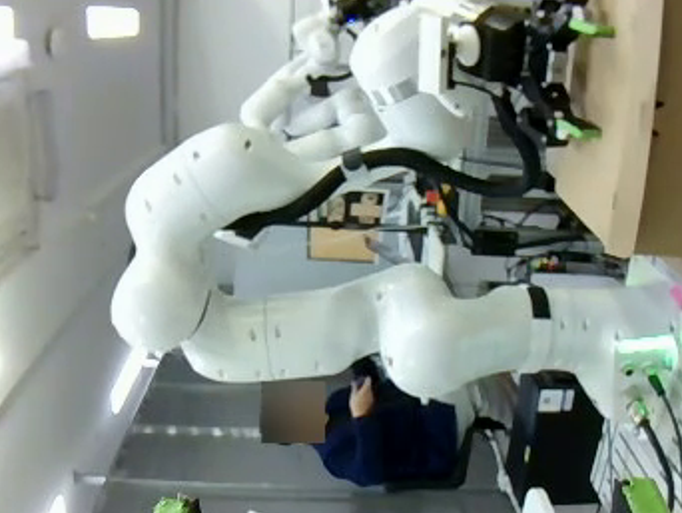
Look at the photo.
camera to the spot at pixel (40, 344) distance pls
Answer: The depth is 125.6 in.
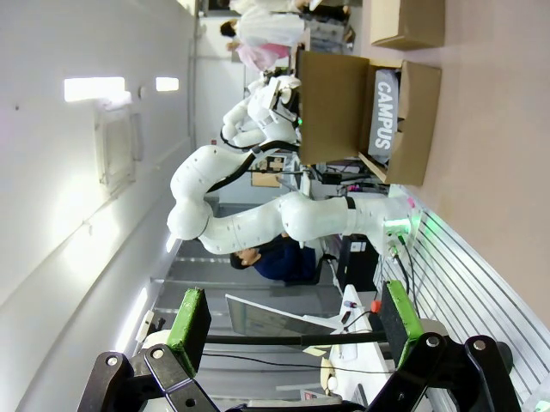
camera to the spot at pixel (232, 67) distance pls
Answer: The depth is 204.6 in.
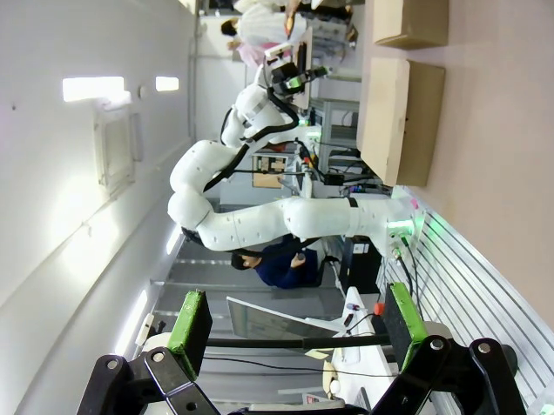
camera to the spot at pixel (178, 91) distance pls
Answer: The depth is 177.4 in.
